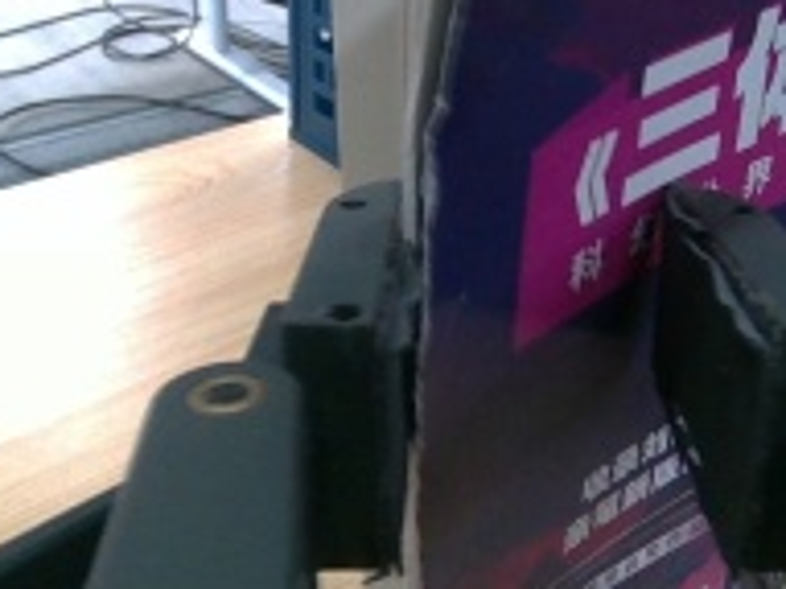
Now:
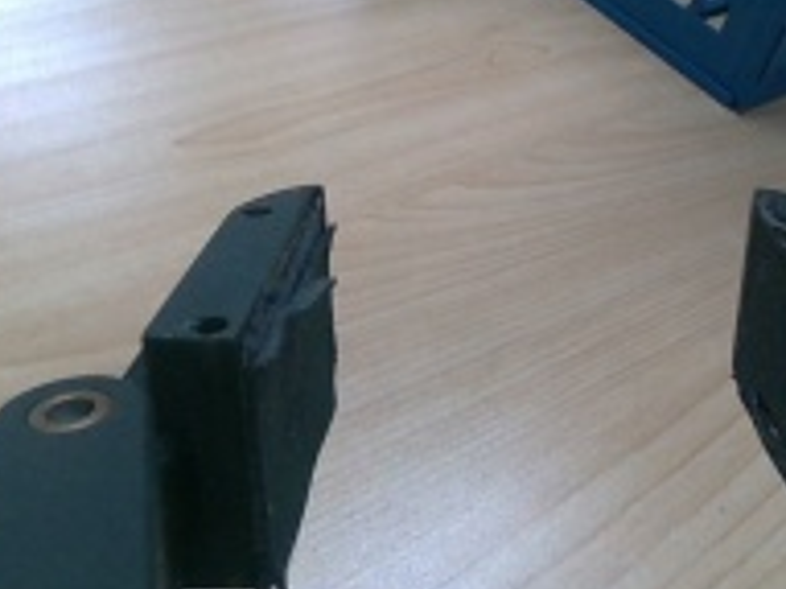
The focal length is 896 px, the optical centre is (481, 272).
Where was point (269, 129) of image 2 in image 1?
hidden
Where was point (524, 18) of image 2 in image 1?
hidden
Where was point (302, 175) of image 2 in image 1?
hidden
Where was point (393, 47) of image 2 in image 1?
hidden
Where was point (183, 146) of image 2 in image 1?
hidden
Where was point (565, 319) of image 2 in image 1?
out of view
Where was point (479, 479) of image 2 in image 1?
out of view
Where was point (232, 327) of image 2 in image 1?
on the gripper
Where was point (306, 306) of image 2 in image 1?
on the gripper
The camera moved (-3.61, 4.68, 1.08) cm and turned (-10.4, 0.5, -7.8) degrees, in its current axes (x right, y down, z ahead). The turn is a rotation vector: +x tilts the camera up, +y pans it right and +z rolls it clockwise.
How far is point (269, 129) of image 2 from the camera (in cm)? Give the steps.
Match in image 1: hidden, so can't triangulate
Depth by eye: about 29.1 cm
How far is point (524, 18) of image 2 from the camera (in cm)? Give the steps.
Match in image 1: hidden, so can't triangulate
Depth by eye: about 37.3 cm
